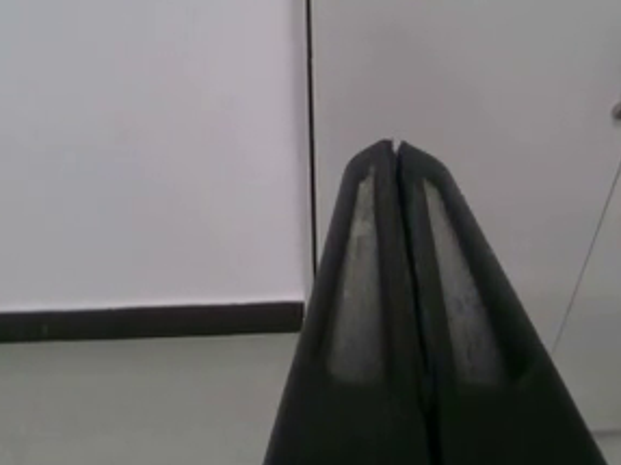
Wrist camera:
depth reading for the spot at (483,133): 51.7 cm
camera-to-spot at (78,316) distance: 108.0 cm
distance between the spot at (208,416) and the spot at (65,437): 19.8 cm
